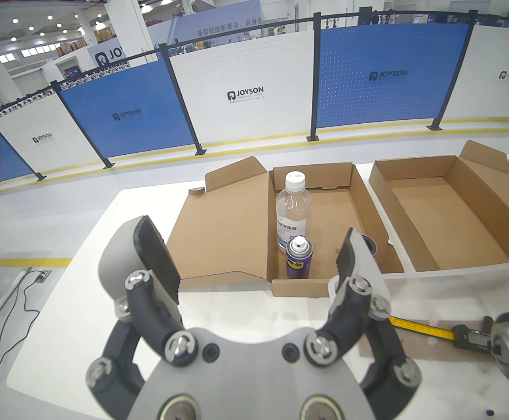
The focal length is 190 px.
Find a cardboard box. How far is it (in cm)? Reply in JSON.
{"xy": [223, 240], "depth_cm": 41.3}
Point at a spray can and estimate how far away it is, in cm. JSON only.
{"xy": [299, 248], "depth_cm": 29.6}
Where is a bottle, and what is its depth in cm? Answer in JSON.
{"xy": [294, 200], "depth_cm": 30.5}
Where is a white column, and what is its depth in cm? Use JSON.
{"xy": [131, 30], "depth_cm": 193.2}
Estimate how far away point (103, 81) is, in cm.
199.3
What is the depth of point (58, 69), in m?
2.132
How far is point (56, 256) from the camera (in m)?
1.606
